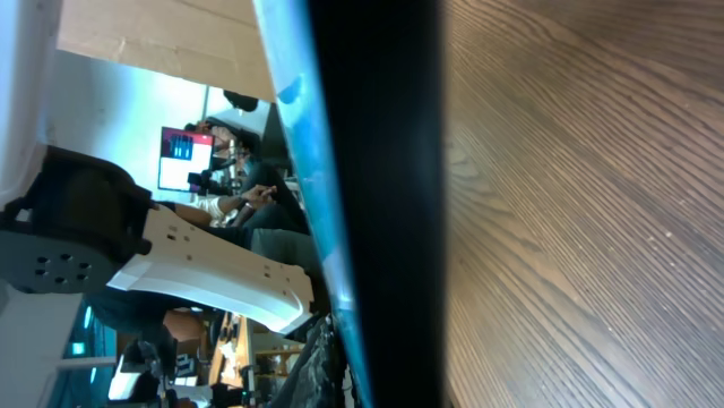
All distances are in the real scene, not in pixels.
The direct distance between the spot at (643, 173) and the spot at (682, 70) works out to 2.8 inches.
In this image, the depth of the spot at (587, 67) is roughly 12.0 inches.
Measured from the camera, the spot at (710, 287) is 8.7 inches away.
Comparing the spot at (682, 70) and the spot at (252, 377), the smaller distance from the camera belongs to the spot at (682, 70).
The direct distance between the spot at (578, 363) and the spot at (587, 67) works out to 9.5 inches.
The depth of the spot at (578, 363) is 11.3 inches.
